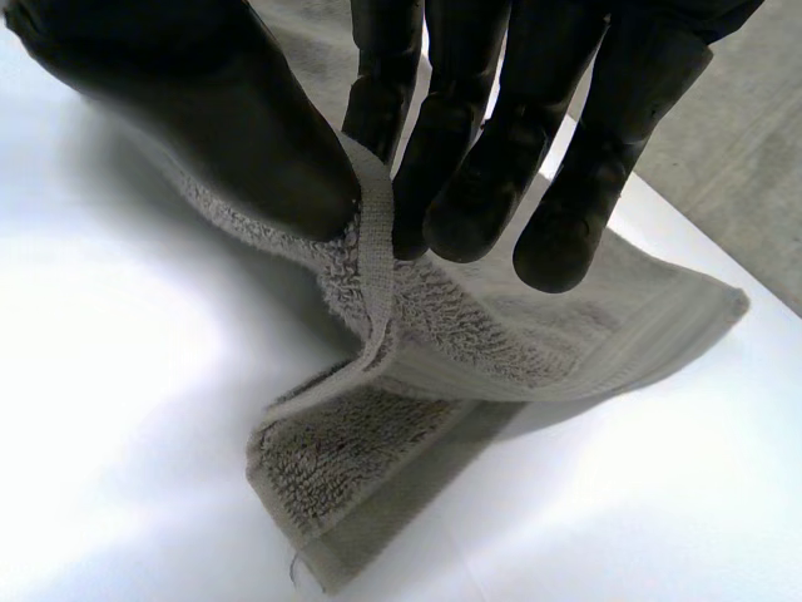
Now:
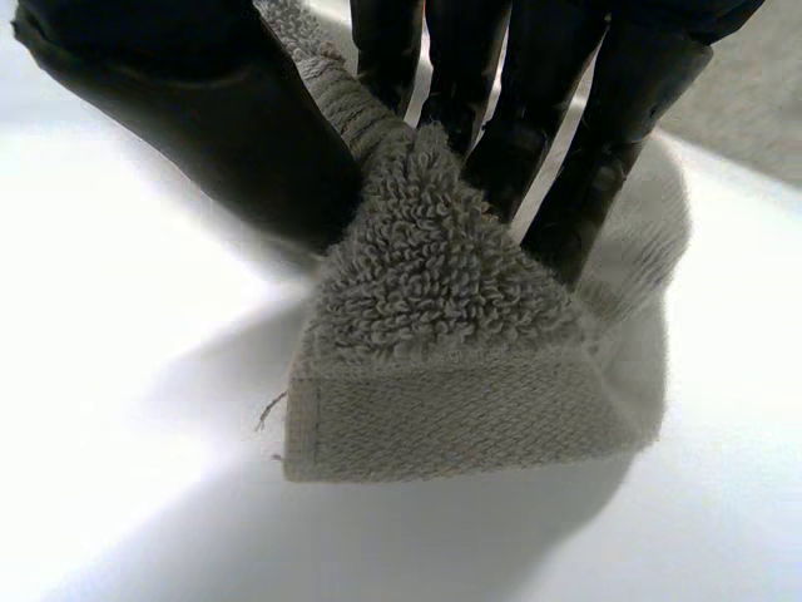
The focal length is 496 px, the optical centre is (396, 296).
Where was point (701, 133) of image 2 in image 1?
[789, 289]
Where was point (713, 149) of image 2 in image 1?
[797, 310]
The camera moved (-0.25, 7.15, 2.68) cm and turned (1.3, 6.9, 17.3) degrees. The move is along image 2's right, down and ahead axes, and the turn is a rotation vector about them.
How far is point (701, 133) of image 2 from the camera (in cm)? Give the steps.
Match in image 1: (789, 289)
Lens distortion: small
With the camera's turn undone = (789, 289) rotated by (-1.3, -6.9, -17.3) degrees = (684, 202)
Disparity in y = 202 - 133 = 69 px
Pixels from centre = 202 - 296 = -94 px
Depth = (focal length * move down - pixels from centre * move ahead) / disparity = (496 * 7.15 - (-94) * 2.68) / 69 = (3546.4 - (-251.92)) / 69 = 3798.32 / 69 = 55.0 cm
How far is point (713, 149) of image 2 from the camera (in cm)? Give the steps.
Match in image 1: (797, 310)
Lens distortion: small
With the camera's turn undone = (797, 310) rotated by (-1.3, -6.9, -17.3) degrees = (696, 218)
Disparity in y = 218 - 149 = 69 px
Pixels from centre = 218 - 296 = -78 px
Depth = (focal length * move down - pixels from centre * move ahead) / disparity = (496 * 7.15 - (-78) * 2.68) / 69 = (3546.4 - (-209.04)) / 69 = 3755.44 / 69 = 54.4 cm
